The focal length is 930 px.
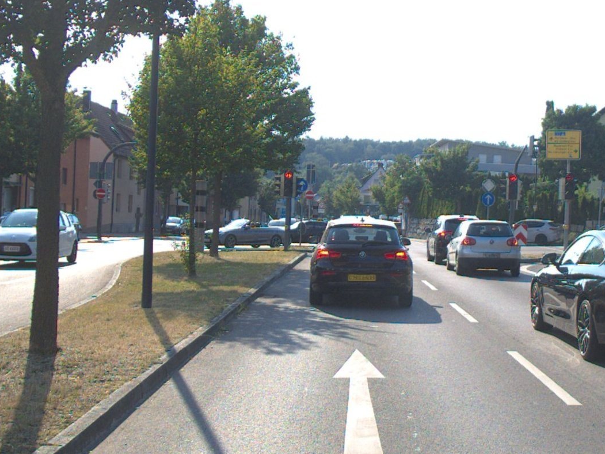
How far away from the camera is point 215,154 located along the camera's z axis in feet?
62.3

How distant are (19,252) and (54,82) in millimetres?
18559

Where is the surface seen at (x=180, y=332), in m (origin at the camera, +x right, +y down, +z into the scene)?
(-1.39, 1.15, 10.82)

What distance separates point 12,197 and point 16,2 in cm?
5012

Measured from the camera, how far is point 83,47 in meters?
8.29

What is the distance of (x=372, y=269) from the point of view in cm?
1520

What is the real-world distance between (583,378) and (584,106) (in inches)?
2417

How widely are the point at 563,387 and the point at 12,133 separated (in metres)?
41.4

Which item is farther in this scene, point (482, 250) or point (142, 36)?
point (482, 250)

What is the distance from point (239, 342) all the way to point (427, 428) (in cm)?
473

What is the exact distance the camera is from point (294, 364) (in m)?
9.42

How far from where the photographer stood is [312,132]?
2953cm

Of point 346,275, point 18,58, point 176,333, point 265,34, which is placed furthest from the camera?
point 265,34

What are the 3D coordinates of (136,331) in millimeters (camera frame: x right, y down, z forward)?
(-1871, 1126, 10685)

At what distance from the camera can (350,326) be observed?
12.7 meters

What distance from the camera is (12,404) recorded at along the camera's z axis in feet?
22.0

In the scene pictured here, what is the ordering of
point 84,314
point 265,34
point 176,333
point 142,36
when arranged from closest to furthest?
point 142,36
point 176,333
point 84,314
point 265,34

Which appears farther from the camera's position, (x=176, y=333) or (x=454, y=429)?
(x=176, y=333)

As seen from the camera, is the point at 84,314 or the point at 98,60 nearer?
the point at 98,60

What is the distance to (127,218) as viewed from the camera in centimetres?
7919

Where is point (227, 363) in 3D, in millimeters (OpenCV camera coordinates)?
(-762, 1323, 9601)

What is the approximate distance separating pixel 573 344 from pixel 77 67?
6629mm

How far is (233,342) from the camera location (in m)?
11.2
